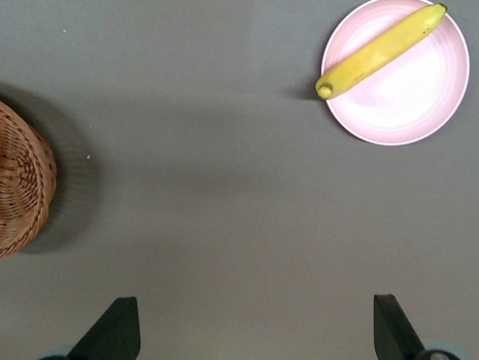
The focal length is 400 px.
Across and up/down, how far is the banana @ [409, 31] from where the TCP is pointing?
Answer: Lining up the fingers on the banana @ [409, 31] means moving them 170 millimeters right and 175 millimeters up.
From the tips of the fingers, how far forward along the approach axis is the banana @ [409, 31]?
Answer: The axial distance from the jaws to the banana @ [409, 31] is 347 millimeters.
